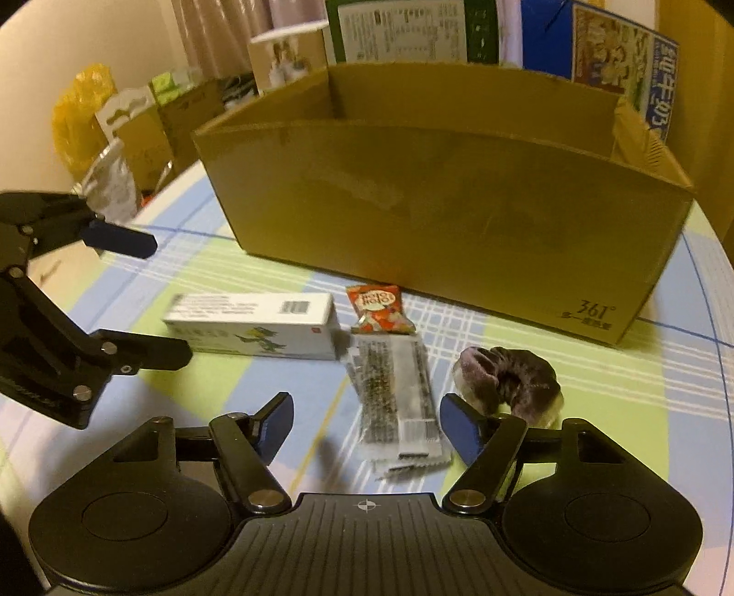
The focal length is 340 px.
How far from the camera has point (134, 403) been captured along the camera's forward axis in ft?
0.72

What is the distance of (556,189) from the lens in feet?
0.47

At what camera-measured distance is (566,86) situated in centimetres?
23.7

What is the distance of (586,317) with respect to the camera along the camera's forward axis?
0.19m

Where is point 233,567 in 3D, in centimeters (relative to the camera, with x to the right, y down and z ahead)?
(-2.0, 3.8, 3.8)

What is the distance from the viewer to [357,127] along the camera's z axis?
0.547 feet

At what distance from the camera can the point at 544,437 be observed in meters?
0.08

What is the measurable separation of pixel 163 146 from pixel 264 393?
44.90 inches

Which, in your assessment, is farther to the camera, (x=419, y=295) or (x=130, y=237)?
(x=419, y=295)

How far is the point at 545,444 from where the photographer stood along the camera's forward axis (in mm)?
80

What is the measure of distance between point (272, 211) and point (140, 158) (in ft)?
3.71

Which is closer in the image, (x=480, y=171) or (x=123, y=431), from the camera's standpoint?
(x=480, y=171)

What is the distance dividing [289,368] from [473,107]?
1.037 feet

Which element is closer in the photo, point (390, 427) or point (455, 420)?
point (455, 420)

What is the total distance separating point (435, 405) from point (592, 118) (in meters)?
0.32

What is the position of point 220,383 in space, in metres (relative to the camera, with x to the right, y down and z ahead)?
(-0.103, 0.048, 0.226)

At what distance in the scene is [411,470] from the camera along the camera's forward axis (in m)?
0.17
